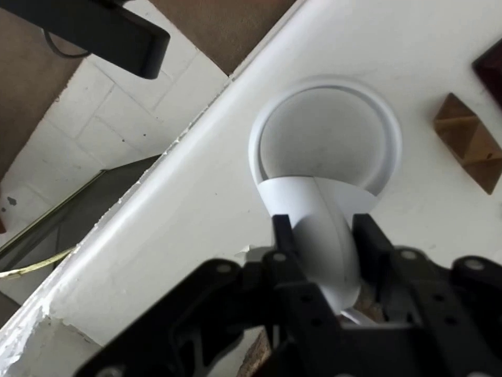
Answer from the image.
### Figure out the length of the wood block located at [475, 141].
approximately 6.0 centimetres

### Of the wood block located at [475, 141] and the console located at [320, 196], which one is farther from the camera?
the wood block

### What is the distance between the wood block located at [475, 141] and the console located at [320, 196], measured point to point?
approximately 11.4 centimetres

